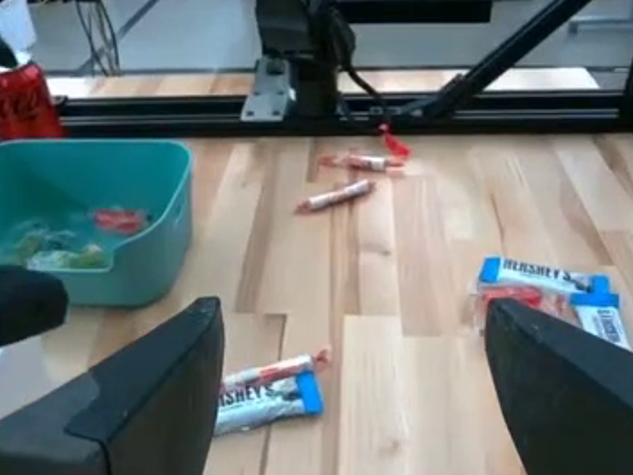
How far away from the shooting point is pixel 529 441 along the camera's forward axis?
0.091 metres

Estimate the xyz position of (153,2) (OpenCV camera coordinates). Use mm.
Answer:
(-1044, -1501, 3633)

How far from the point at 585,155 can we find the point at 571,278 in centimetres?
21.5

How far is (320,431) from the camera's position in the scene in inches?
14.56

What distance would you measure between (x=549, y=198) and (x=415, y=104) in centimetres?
18.8

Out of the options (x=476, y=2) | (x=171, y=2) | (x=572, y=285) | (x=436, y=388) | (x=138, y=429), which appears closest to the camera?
(x=138, y=429)

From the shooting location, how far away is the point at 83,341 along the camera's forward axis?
436mm

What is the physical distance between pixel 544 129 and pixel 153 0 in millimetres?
3534

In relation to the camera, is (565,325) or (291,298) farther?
(291,298)

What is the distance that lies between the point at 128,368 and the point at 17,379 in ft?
1.033

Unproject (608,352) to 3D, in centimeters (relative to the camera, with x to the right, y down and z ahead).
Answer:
(4.1, 1.6, 8.2)

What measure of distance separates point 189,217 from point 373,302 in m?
0.172

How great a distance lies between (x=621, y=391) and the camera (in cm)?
7.1

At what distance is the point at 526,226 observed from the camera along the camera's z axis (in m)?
0.521

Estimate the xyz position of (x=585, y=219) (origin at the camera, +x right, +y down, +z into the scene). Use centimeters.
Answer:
(24.2, -1.6, 52.6)

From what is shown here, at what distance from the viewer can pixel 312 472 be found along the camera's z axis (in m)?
0.348

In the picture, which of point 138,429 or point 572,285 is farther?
point 572,285

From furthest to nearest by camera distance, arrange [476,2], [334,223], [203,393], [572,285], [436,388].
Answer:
1. [476,2]
2. [334,223]
3. [572,285]
4. [436,388]
5. [203,393]

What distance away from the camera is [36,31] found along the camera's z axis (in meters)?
3.449

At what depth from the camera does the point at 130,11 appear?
3.605 metres

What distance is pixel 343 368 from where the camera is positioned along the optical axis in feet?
1.340

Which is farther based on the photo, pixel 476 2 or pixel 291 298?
pixel 476 2

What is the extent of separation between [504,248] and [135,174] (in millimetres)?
334
